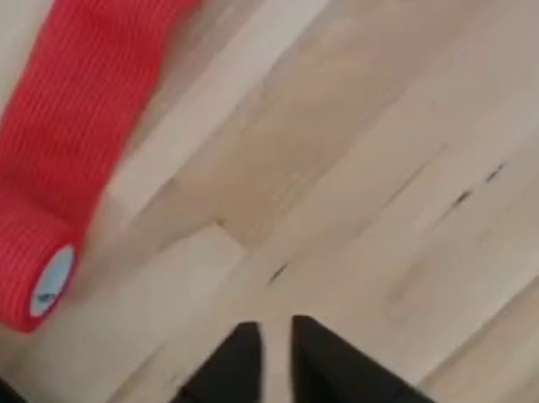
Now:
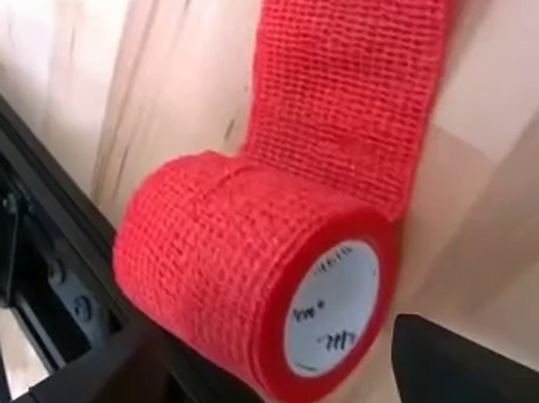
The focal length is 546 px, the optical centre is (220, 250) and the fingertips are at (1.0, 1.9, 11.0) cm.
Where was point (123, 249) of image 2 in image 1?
out of view
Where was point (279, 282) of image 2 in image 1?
[38, 266]
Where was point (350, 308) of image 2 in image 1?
[55, 280]
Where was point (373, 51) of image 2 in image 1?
[77, 143]
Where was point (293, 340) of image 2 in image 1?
[34, 296]
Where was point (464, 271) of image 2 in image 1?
[112, 268]
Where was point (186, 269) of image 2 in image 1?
out of view
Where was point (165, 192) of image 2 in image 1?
out of view
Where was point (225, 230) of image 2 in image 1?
[4, 233]
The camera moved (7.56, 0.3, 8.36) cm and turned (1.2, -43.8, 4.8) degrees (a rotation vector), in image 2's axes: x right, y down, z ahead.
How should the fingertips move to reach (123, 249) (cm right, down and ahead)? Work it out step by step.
Match in image 1: out of view, so can't triangulate
Estimated depth ≈ 12.5 cm
Right of the camera = (x - centre x) · depth / focal length = (123 - 220) · 12.5 / 546 = -2.2 cm
Down from the camera = (y - centre y) · depth / focal length = (249 - 250) · 12.5 / 546 = 0.0 cm
Offset = (right, down, depth) - fingertips = (-2.2, 0.0, 12.5) - (1.0, 1.9, 11.0) = (-3.2, -1.9, 1.5) cm
Between the fingers? no
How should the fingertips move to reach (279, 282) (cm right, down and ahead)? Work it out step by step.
Match in image 1: (38, 266)
Lens distortion: small
With the camera's turn undone = (38, 266) rotated by (-1.2, 43.8, -4.8) degrees = (481, 276)
Parallax in x = 481 - 279 = 202 px
Pixels from centre = 481 - 220 = 261 px
Depth = (focal length · move right - pixels from centre · move ahead) / parallax = (546 · 7.56 - 261 · 8.36) / 202 = (4127.76 - 2181.96) / 202 = 1945.8 / 202 = 9.6 cm
Right of the camera = (x - centre x) · depth / focal length = (279 - 220) · 9.6 / 546 = 1.0 cm
Down from the camera = (y - centre y) · depth / focal length = (282 - 250) · 9.6 / 546 = 0.6 cm
Offset = (right, down, depth) - fingertips = (1.0, 0.6, 9.6) - (1.0, 1.9, 11.0) = (0.0, -1.3, -1.4) cm
Between the fingers? maybe
